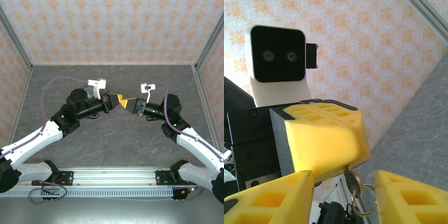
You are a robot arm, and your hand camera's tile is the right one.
Depth of the key located at (350, 179) from the viewer, in cm? Leave out the unit. -> 10
Is pixel (295, 80) at less than 9 cm from the camera? -> No
which one is more distant pixel (368, 39) or pixel (266, 133) -> pixel (368, 39)
Is the camera closer to pixel (242, 124) than to pixel (371, 141)? -> Yes
Tell me how far into the scene pixel (224, 122) sits, measured from the camera. (Unit: cm) Leave out the unit. -> 20
Depth to pixel (420, 32), please. (Unit: cm) Leave out the unit. -> 74
